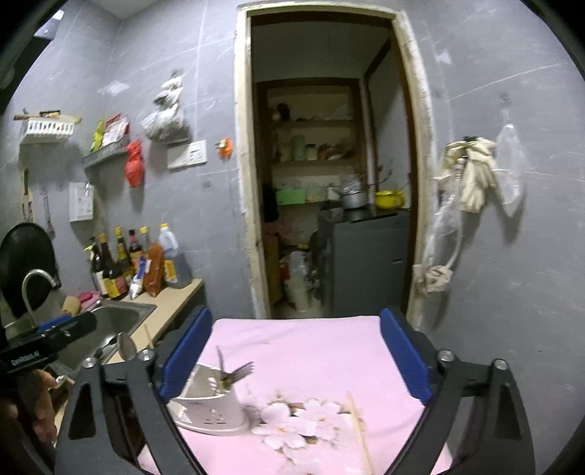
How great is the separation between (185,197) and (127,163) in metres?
0.307

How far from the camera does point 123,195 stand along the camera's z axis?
786 millimetres

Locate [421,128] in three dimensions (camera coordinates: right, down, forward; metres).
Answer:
(0.518, -0.480, 0.714)

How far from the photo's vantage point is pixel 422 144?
74.0cm

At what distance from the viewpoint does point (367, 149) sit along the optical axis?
183.0 centimetres

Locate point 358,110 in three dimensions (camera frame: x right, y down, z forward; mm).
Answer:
(596, -1261, 1738)

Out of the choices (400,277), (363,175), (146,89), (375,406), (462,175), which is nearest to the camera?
(375,406)

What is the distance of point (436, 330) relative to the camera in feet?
2.942

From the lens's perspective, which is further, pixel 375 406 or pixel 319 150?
pixel 319 150

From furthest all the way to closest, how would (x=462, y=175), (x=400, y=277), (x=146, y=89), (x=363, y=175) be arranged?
(x=363, y=175), (x=400, y=277), (x=146, y=89), (x=462, y=175)

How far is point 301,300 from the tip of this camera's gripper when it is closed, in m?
1.854

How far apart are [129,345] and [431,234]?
2.948ft

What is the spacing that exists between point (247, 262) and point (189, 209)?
1.031 ft

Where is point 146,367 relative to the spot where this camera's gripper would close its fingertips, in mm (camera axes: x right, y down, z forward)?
(-56, 8, -68)

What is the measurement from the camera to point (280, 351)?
0.473 m

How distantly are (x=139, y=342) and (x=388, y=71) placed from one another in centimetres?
194.6

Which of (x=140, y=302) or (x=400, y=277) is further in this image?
(x=400, y=277)

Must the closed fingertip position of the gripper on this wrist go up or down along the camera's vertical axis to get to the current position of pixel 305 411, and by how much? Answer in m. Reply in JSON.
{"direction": "down", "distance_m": 0.255}

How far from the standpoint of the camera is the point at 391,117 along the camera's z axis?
1.290m

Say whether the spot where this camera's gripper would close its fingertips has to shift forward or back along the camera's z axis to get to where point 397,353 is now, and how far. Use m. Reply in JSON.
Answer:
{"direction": "back", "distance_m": 0.046}

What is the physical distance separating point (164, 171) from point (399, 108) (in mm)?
1388

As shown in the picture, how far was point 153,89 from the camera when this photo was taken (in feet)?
2.130

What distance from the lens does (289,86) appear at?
175.7 cm

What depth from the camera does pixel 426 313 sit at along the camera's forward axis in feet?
3.018

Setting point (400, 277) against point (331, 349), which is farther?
point (400, 277)

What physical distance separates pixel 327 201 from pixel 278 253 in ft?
2.153

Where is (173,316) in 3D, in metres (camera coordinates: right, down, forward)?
(-0.389, 0.228, 0.626)
